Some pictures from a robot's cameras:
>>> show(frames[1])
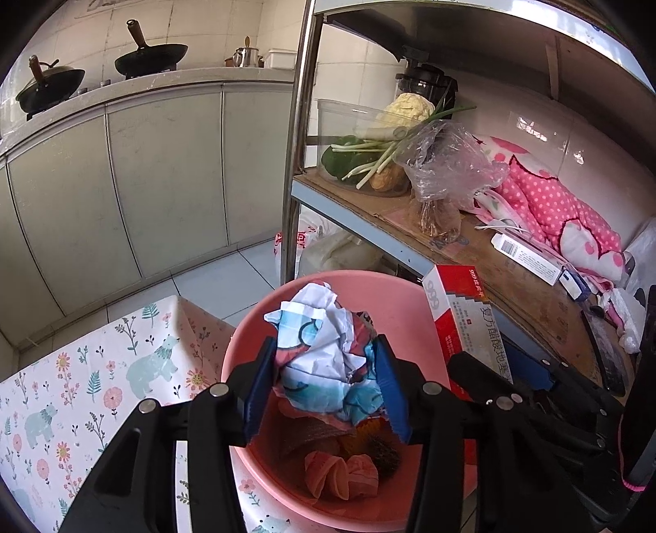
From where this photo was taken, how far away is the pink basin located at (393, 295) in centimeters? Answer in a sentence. The camera sees the pink basin located at (393, 295) at a depth of 25.4cm.
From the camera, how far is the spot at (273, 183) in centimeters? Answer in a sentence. Relative to the camera, the spot at (273, 183) sits at a depth of 98.8cm.
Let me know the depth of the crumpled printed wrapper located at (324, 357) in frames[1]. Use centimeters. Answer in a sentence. The scene depth at the crumpled printed wrapper located at (324, 357) in frames[1] is 10.4cm.
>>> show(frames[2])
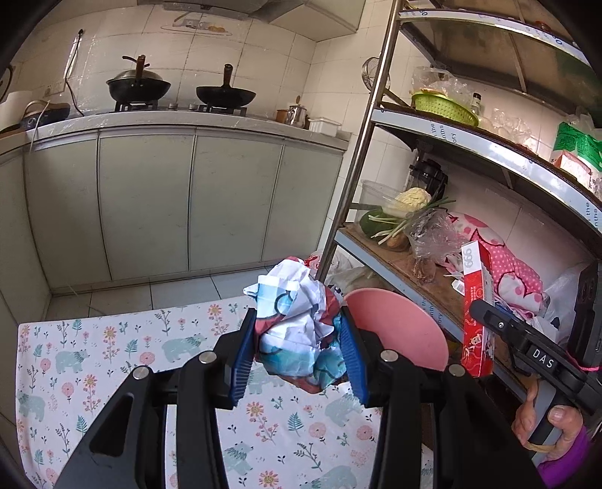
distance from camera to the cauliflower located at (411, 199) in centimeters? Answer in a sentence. From where the picture was taken, the cauliflower located at (411, 199) is about 59.9cm away.
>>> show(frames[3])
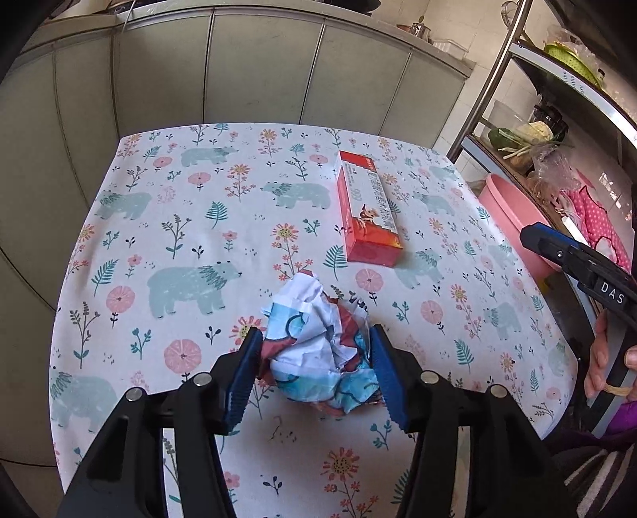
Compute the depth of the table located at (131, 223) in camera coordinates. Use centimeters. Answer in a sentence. The distance between the lens and the table located at (131, 223) is 15.8cm.
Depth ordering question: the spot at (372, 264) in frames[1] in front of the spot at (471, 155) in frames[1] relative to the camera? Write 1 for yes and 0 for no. 0
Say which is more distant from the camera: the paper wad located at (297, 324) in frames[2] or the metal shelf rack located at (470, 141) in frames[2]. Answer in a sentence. Depth comparison of the paper wad located at (297, 324) in frames[2] and the metal shelf rack located at (470, 141) in frames[2]: the farther is the metal shelf rack.
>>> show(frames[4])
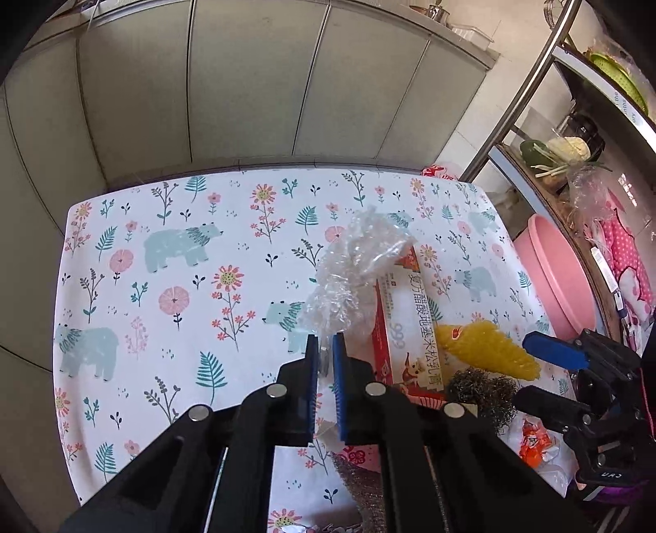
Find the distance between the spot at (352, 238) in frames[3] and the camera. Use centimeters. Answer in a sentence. Measured from the camera, the spot at (352, 238) in frames[3] is 17.8cm away.
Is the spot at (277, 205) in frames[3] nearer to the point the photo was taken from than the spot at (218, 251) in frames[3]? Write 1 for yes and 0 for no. 0
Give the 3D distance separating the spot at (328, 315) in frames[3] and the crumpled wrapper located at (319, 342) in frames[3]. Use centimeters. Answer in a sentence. From the spot at (328, 315) in frames[3] to the crumpled wrapper located at (319, 342) in frames[3] it is 1.2cm.
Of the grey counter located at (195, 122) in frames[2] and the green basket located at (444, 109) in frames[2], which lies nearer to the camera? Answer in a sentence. In the depth comparison of the grey counter located at (195, 122) in frames[2] and the green basket located at (444, 109) in frames[2], the closer one is the green basket.
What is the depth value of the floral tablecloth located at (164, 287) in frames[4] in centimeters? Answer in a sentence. In camera coordinates, the floral tablecloth located at (164, 287) in frames[4] has a depth of 15.0cm.
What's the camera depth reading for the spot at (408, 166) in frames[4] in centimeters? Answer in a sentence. The depth of the spot at (408, 166) in frames[4] is 117.5cm.
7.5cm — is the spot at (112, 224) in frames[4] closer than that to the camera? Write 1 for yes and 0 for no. 0
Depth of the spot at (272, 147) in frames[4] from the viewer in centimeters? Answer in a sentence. Relative to the camera, the spot at (272, 147) in frames[4] sits at a depth of 86.8cm.
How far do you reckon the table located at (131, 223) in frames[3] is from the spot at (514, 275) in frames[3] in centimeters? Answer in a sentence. The spot at (514, 275) in frames[3] lies at a distance from the table located at (131, 223) in frames[3] of about 42.3cm.
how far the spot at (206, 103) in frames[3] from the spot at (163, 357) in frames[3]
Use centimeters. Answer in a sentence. The Euclidean distance from the spot at (206, 103) in frames[3] to the spot at (163, 357) in frames[3] measures 95.1cm.
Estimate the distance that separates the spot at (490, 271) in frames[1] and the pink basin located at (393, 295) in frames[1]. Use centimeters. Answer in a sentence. From the spot at (490, 271) in frames[1] to the pink basin located at (393, 295) in frames[1] it is 15.3cm.
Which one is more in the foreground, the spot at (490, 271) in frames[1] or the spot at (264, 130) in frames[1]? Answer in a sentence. Of the spot at (264, 130) in frames[1] and the spot at (490, 271) in frames[1], the one nearer the lens is the spot at (490, 271) in frames[1].
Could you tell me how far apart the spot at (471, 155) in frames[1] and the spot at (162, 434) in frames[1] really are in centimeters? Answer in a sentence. The direct distance between the spot at (471, 155) in frames[1] and the spot at (162, 434) in frames[1] works out to 48.0cm.
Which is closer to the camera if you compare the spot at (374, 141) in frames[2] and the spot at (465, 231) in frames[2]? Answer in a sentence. Comparing how far the spot at (374, 141) in frames[2] and the spot at (465, 231) in frames[2] are from the camera, the nearer is the spot at (465, 231) in frames[2].
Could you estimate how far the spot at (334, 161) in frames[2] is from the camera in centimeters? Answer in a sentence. The estimated depth of the spot at (334, 161) in frames[2] from the camera is 115.2cm.
